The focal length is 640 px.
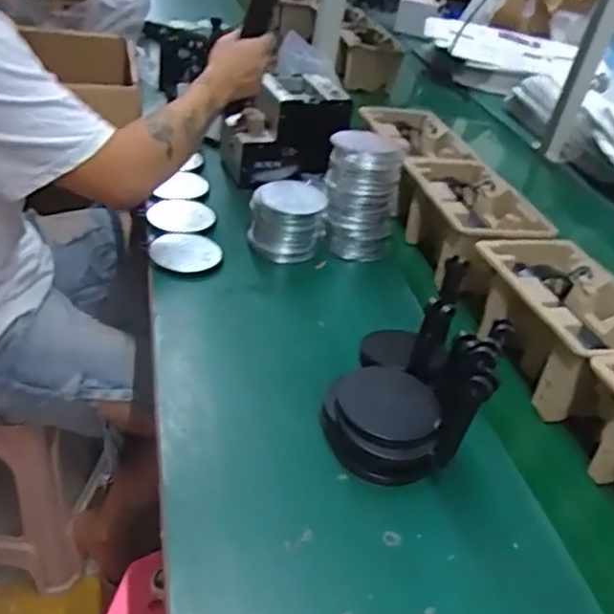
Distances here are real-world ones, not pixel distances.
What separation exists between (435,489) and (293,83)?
78.7 cm

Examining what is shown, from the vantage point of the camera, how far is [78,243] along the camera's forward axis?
3.942 ft

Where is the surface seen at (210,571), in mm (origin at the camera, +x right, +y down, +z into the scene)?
(-77, 212, 493)

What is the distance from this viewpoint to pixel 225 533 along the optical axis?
518mm

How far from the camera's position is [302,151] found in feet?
3.49

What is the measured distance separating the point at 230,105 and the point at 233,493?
2.220 ft

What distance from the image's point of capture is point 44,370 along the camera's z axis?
34.80 inches

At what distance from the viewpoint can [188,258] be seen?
0.86 metres

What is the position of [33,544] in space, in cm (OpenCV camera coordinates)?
(-51.7, 44.9, 115.2)

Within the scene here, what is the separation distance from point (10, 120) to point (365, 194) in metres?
0.45

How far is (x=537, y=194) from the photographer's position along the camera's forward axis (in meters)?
1.51

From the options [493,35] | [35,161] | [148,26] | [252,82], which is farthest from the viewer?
[493,35]

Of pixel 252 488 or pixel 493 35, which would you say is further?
pixel 493 35

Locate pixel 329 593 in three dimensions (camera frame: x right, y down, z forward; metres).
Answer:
(0.018, 0.226, 0.489)

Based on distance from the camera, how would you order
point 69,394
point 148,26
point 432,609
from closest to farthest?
point 432,609
point 69,394
point 148,26

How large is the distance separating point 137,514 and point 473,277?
2.307ft

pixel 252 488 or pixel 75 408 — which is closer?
pixel 252 488

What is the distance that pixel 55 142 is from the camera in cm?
76.7

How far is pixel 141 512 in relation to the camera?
1.10m

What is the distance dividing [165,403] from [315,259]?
13.83 inches

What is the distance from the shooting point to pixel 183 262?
0.86 m

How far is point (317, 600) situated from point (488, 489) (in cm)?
21.5

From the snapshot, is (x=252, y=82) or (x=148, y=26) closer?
(x=252, y=82)
